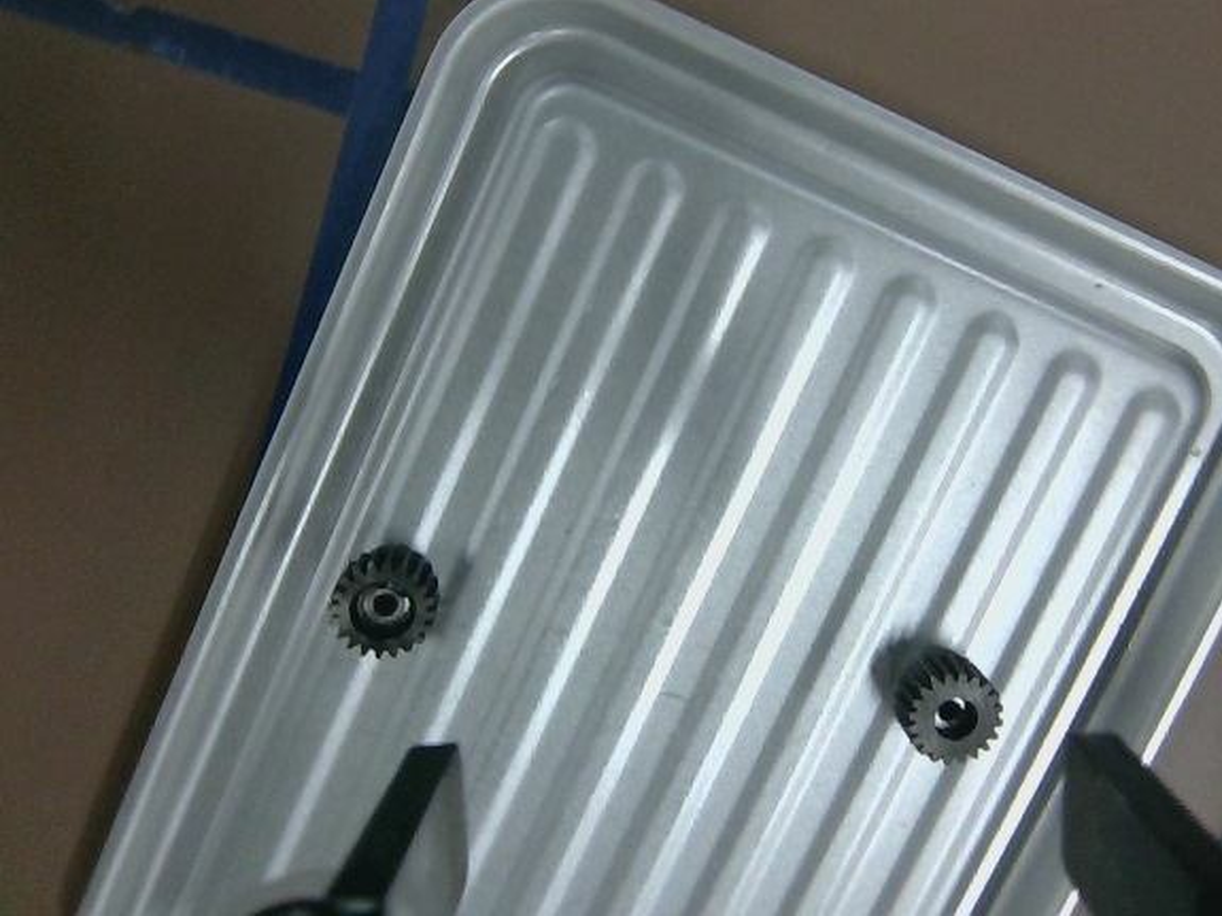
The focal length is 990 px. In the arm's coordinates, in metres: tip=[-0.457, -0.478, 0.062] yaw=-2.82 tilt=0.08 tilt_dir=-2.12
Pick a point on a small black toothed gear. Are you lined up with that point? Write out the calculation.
Small black toothed gear: at (385, 598)
Spot straight below the gripper: (722, 646)
Error right in the picture ≈ -0.073 m
Error up in the picture ≈ 0.016 m
Picture right, in the arm's axes = (cos(yaw), sin(yaw)) = (cos(-2.82), sin(-2.82)) = (-0.949, -0.316)
Picture up, in the arm's axes = (-sin(yaw), cos(yaw)) = (0.316, -0.949)
Move = error right * picture right + error up * picture up = -0.073 * (-0.949, -0.316) + 0.016 * (0.316, -0.949) = (0.074, 0.008) m
New position = tip + move = (-0.457, -0.478) + (0.074, 0.008) = (-0.383, -0.470) m
Length of the move = sqrt(0.074^2 + 0.008^2) = 0.074 m
Lined up (within 0.02 m)? 0.074 >= 0.02, so no
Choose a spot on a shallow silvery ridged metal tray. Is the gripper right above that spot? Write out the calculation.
Shallow silvery ridged metal tray: at (738, 385)
Spot straight below the gripper: (722, 646)
Error right in the picture ≈ 0.005 m
Error up in the picture ≈ 0.059 m
Picture right, in the arm's axes = (cos(yaw), sin(yaw)) = (cos(-2.82), sin(-2.82)) = (-0.949, -0.316)
Picture up, in the arm's axes = (-sin(yaw), cos(yaw)) = (0.316, -0.949)
Move = error right * picture right + error up * picture up = 0.005 * (-0.949, -0.316) + 0.059 * (0.316, -0.949) = (0.014, -0.058) m
New position = tip + move = (-0.457, -0.478) + (0.014, -0.058) = (-0.443, -0.536) m
Length of the move = sqrt(0.014^2 + (-0.058)^2) = 0.060 m
Lined up (within 0.02 m)? 0.060 >= 0.02, so no
